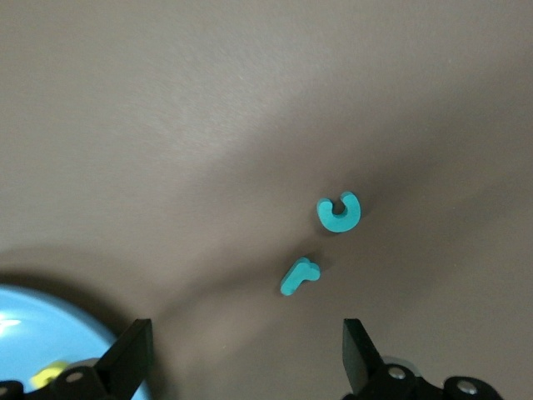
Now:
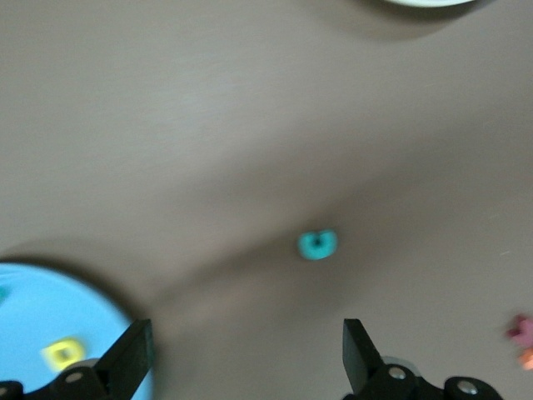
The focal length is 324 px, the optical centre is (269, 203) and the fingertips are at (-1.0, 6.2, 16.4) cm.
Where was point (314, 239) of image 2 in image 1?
[334, 205]
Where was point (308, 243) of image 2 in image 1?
[328, 211]
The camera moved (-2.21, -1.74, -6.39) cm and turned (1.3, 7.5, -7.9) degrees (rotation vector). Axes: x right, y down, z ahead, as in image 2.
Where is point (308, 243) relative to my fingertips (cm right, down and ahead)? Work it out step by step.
Match in image 1: (328, 211)
Lens distortion: small
Without the rotation = (328, 211) rotated by (-1.3, -7.5, 7.9) degrees = (283, 223)
Shift in x = 283 − 308 = -25 px
Pixels from centre = 283 − 269 = 14 px
Depth = (focal length × move right − pixels from centre × move ahead) / shift = (324 × (-2.21) − 14 × (-6.39)) / (-25) = (-716.04 − (-89.46)) / (-25) = -626.58 / (-25) = 25.1 cm
Right of the camera = (x − centre x) × depth / focal length = (308 − 269) × 25.1 / 324 = 3.0 cm
Down from the camera = (y − centre y) × depth / focal length = (243 − 203) × 25.1 / 324 = 3.1 cm
From the fingertips = (right, down, depth) − fingertips = (3.0, 3.1, 25.1) − (-1.0, 6.2, 16.4) = (4.0, -3.1, 8.7) cm
Between the fingers? no
